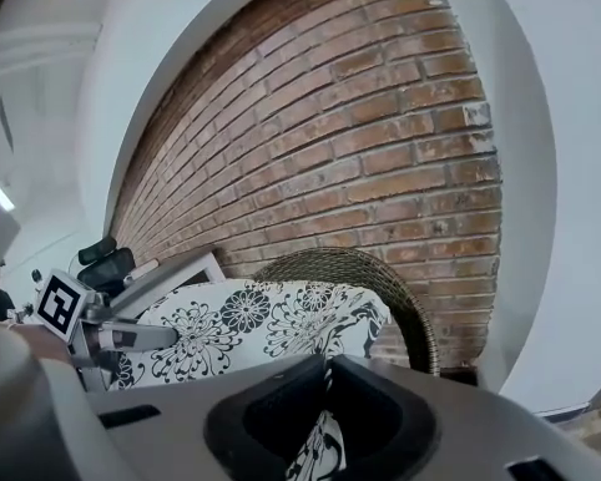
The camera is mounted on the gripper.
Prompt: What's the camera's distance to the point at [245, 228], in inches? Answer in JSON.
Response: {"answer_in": 27.7}

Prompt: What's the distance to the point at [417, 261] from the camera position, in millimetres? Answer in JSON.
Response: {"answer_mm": 430}

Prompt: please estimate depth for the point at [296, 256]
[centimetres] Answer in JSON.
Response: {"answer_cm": 52.9}

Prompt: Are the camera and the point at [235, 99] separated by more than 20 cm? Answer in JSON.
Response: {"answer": true}

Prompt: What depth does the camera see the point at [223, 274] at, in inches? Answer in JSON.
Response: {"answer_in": 35.8}

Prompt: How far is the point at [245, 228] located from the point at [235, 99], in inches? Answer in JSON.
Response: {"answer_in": 17.1}

